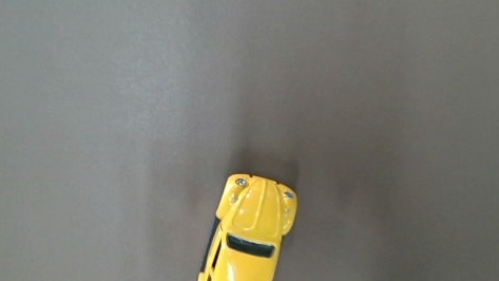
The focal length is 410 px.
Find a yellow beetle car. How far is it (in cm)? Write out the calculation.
Position in the image: (256, 206)
Edge pixels: (207, 248), (274, 270)
Size in pixels = √((274 − 207)² + (270 − 248)²) = 71 px
Real size ≈ 4.4 cm
Depth = focal length × real size / size in pixels = 410 × 4.4 / 71 = 25.4 cm
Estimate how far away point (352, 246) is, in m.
0.277
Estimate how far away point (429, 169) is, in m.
0.271
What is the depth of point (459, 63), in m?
0.260
